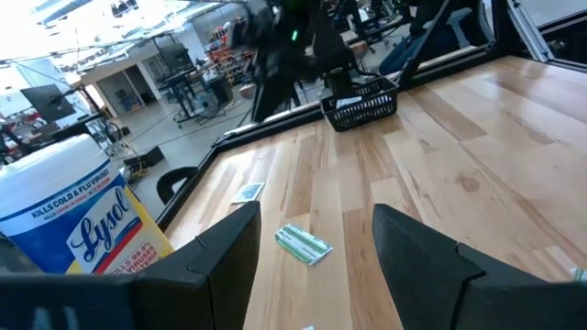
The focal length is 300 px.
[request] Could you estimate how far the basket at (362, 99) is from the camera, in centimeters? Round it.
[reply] 62
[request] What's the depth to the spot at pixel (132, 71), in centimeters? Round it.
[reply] 452
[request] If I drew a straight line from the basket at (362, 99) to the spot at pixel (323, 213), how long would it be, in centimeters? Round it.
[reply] 31
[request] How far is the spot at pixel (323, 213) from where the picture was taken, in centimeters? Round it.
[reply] 41
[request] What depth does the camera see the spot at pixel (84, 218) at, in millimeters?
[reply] 292
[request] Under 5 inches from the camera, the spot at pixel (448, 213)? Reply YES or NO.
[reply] NO
